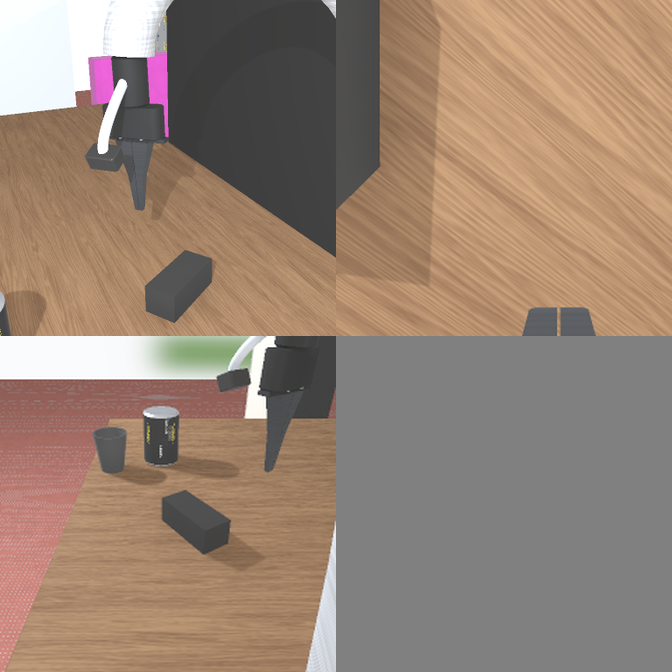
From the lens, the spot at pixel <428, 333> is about 24.4 cm away.
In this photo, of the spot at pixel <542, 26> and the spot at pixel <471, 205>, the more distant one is the spot at pixel <471, 205>.
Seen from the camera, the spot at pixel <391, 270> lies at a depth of 23.4 cm.
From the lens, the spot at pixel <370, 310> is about 24.3 cm away.
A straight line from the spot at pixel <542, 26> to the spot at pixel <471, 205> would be 7.7 cm long.
